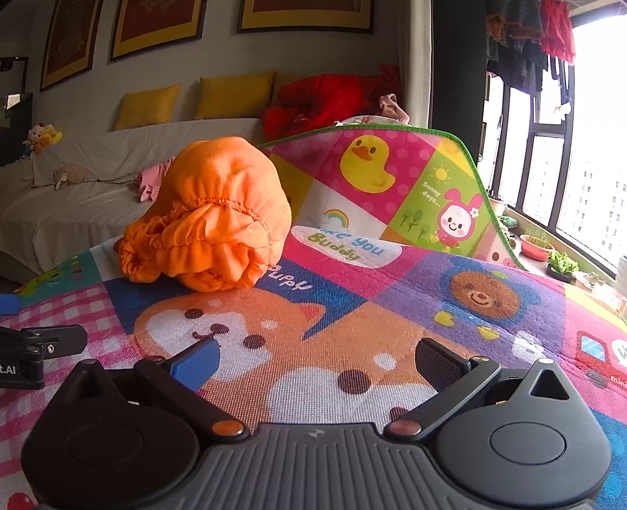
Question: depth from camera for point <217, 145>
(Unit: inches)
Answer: Close to 9.4 inches.

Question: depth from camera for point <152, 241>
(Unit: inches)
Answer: Close to 8.7 inches.

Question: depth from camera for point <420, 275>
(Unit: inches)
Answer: Close to 12.3 inches.

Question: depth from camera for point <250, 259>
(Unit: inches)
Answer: Close to 9.3 inches.

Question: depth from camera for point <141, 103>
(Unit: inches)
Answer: Close to 57.6 inches.

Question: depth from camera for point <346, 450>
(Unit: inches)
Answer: Close to 2.0 inches.

